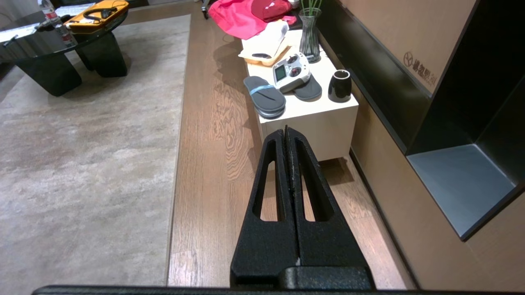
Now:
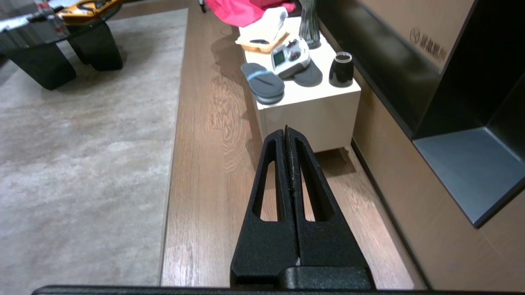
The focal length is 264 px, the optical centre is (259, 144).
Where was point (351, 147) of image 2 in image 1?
[350, 157]
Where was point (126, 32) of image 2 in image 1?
[130, 38]
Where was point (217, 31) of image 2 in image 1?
[219, 38]
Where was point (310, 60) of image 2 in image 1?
[310, 76]
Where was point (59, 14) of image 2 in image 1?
[66, 24]
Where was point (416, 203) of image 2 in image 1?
[409, 214]
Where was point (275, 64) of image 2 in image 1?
[277, 78]
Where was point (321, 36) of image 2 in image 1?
[321, 49]
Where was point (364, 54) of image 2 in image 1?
[362, 68]
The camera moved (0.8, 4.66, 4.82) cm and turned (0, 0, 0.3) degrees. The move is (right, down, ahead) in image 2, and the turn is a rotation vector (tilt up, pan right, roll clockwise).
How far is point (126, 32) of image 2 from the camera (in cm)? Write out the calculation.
Same point in image 1: (130, 38)
Lens distortion: small
Without the rotation = (130, 38) rotated by (0, 0, -0.3) degrees = (129, 39)
Disparity in y = 39 - 32 = 7 px, too small to triangulate
Depth ≈ 253.6 cm
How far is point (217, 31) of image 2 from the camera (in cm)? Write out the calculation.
Same point in image 1: (219, 38)
Lens distortion: small
Without the rotation = (219, 38) rotated by (0, 0, -0.3) degrees = (218, 38)
Disparity in y = 38 - 31 = 7 px, too small to triangulate
Depth ≈ 233.2 cm
